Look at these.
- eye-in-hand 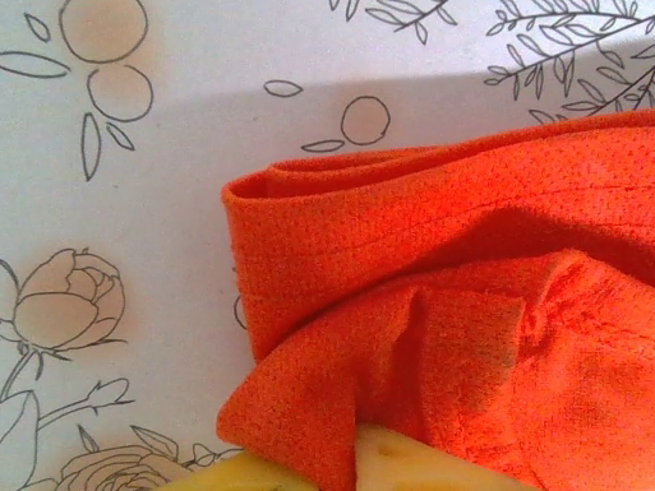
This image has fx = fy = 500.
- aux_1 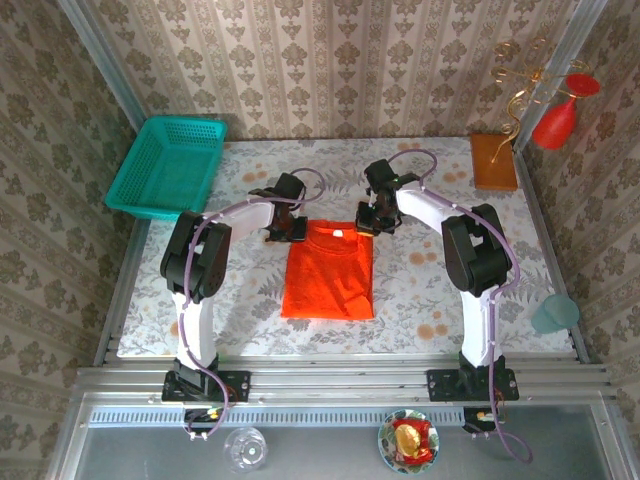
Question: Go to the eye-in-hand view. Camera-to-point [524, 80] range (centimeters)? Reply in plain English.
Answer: The camera is 8.8cm from point [524, 80].

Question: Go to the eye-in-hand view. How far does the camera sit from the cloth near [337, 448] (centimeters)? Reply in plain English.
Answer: Maybe 7.1cm.

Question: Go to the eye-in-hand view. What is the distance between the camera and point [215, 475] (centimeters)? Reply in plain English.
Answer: About 7.1cm.

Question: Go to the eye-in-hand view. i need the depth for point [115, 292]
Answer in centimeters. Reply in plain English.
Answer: Depth: 8.3cm.

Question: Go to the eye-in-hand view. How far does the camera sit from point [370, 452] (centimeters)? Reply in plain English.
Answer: The camera is 7.7cm from point [370, 452].

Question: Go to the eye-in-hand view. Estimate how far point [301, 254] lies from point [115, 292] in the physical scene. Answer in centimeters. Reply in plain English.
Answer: They're about 3.4cm apart.

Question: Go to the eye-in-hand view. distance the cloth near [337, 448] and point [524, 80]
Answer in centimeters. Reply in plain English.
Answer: About 6.9cm.

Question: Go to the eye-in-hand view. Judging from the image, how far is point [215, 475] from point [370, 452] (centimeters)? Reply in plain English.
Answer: My estimate is 2.4cm.

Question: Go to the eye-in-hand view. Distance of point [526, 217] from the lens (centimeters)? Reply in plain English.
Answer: The camera is 7.8cm from point [526, 217].

